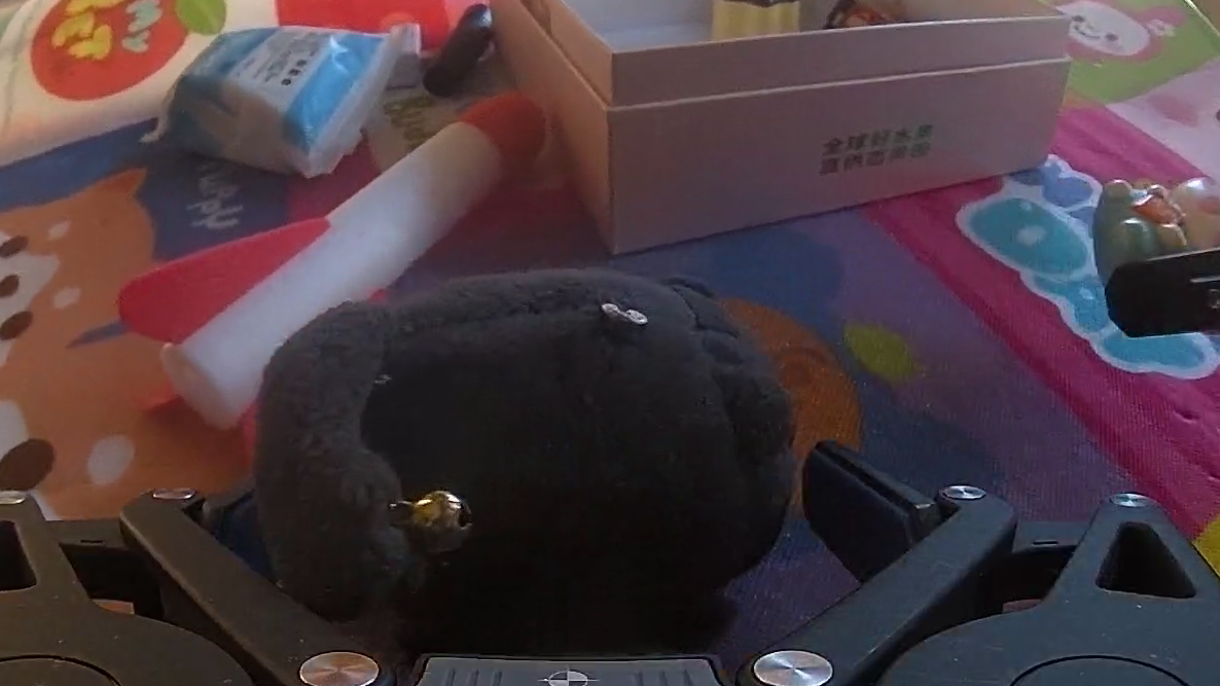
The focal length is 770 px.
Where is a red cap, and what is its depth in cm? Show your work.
Pixel: (508, 118)
Opposite edges: (486, 99), (537, 157)
Size in the image = sqrt((537 - 486)^2 + (157 - 99)^2) = 77 px
True size ≈ 2.9 cm
Depth = focal length * true size / size in the image = 770 * 2.9 / 77 = 29.0 cm
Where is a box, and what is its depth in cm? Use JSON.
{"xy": [685, 137], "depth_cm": 22.8}
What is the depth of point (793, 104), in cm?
23.1
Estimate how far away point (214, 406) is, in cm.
18.2
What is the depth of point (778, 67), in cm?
22.4
